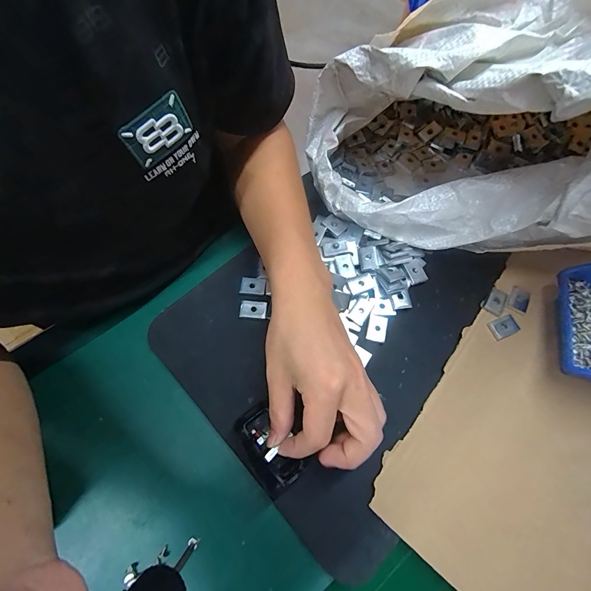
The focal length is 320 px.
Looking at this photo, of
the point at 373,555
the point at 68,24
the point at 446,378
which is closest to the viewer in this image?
the point at 68,24

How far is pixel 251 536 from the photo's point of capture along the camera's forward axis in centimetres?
26.6

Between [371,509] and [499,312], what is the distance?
23.7 centimetres

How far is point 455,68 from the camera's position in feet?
0.812

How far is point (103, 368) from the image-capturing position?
31.6cm

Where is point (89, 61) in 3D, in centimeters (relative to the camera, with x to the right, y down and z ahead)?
(-10.3, -11.7, 15.8)

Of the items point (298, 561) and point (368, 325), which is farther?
point (368, 325)

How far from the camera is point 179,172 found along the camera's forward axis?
238 mm

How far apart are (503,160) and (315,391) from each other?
0.411m

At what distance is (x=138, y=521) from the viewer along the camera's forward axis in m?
0.273

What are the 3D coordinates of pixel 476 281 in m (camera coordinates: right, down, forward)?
(0.210, -0.016, 0.367)

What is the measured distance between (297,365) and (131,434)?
195 millimetres

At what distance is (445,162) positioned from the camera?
43.3 centimetres

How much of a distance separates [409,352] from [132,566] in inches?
12.02

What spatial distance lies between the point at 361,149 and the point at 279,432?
1.219 feet

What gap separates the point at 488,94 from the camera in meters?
0.236

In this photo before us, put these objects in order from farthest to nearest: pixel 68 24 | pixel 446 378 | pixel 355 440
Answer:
pixel 446 378
pixel 355 440
pixel 68 24

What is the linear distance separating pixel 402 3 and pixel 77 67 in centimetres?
260.8

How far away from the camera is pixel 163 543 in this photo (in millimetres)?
267

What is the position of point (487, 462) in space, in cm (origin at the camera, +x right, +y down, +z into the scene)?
(17.3, 15.1, 28.5)

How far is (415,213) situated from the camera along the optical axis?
0.329 m

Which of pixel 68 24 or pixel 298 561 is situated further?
pixel 298 561

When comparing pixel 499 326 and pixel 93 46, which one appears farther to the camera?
pixel 499 326
